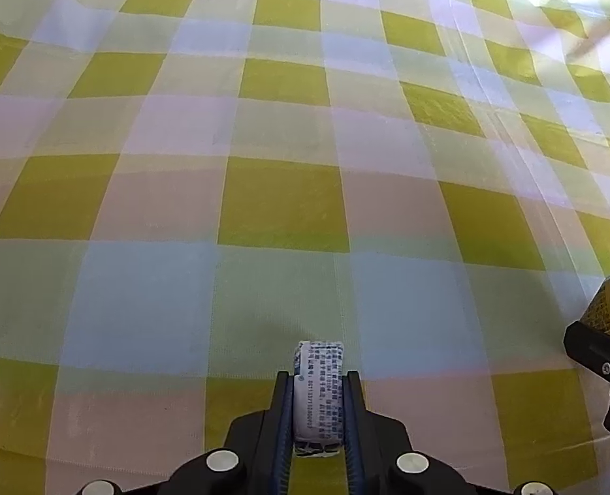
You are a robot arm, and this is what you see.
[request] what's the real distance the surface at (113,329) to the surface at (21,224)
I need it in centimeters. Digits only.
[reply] 7.7
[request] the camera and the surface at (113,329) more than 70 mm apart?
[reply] Yes
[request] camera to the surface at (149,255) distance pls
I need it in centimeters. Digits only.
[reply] 15.8
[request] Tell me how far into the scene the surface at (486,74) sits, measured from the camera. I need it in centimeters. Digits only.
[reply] 32.0
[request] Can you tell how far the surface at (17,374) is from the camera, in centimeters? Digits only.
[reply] 11.7
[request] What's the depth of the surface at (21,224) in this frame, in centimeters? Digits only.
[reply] 15.5
